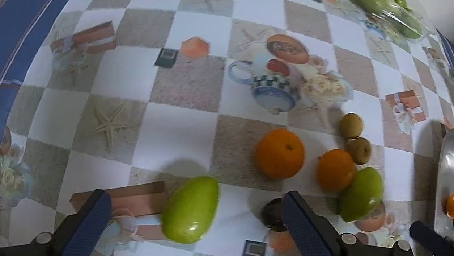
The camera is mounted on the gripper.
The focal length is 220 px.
the green mango @ (187, 217) how wide
(Unit: mm)
=> 36
Depth check: which is nearer the camera, the kiwi @ (350, 125) or the green mango @ (187, 217)?
=> green mango
How far into the scene is the small orange fruit @ (280, 153), counting from the camera (mm)?
=> 157
